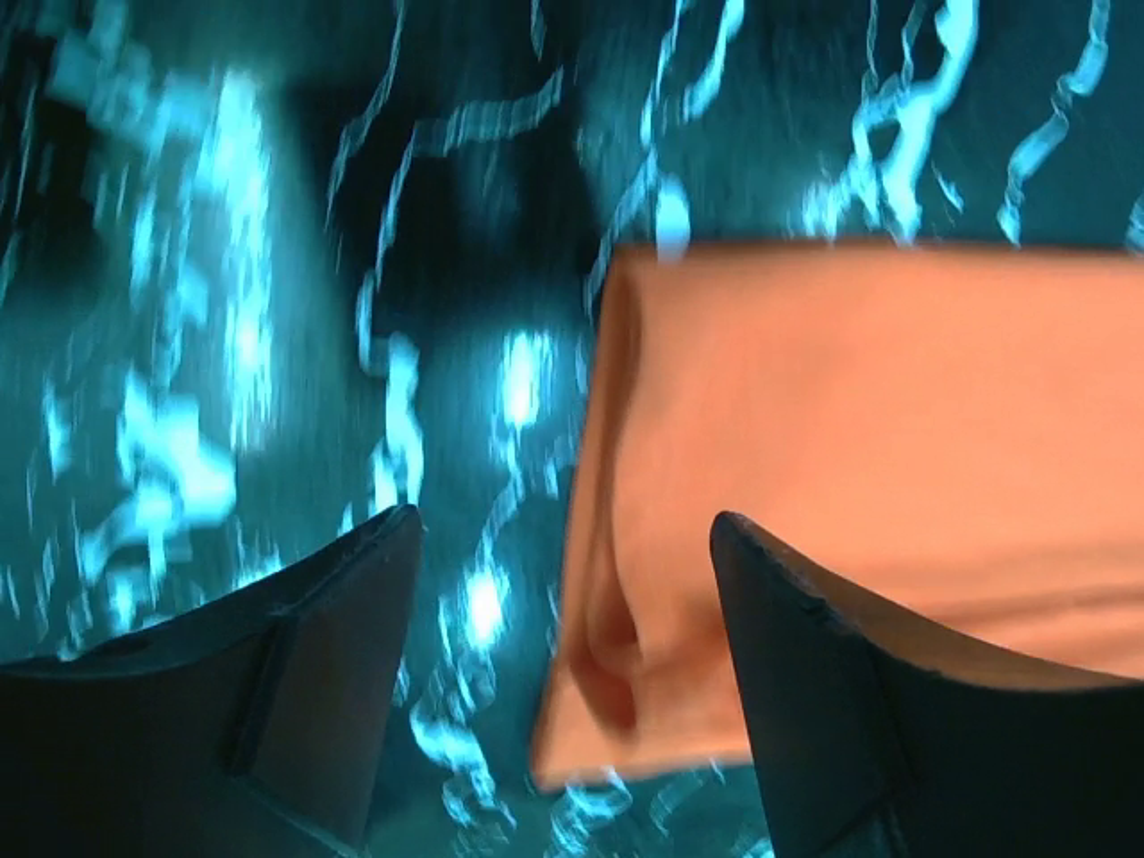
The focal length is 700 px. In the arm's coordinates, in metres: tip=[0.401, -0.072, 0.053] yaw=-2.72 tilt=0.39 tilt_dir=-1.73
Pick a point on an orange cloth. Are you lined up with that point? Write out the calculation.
Orange cloth: pixel (923, 415)
Where the gripper would land: (533, 433)
Error right in the image ≈ 0.111 m
Error up in the image ≈ -0.003 m
Image right, in the arm's axes = (cos(yaw), sin(yaw)) = (cos(-2.72), sin(-2.72)) = (-0.912, -0.409)
Image up, in the arm's axes = (-sin(yaw), cos(yaw)) = (0.409, -0.912)
Move = error right × image right + error up × image up = 0.111 × (-0.912, -0.409) + (-0.003) × (0.409, -0.912) = (-0.102, -0.043) m
New position = tip + move = (0.401, -0.072) + (-0.102, -0.043) = (0.299, -0.115) m
Length of the move = √((-0.102)² + (-0.043)²) = 0.111 m
Lined up (within 0.02 m)? 0.111 ≥ 0.02, so no
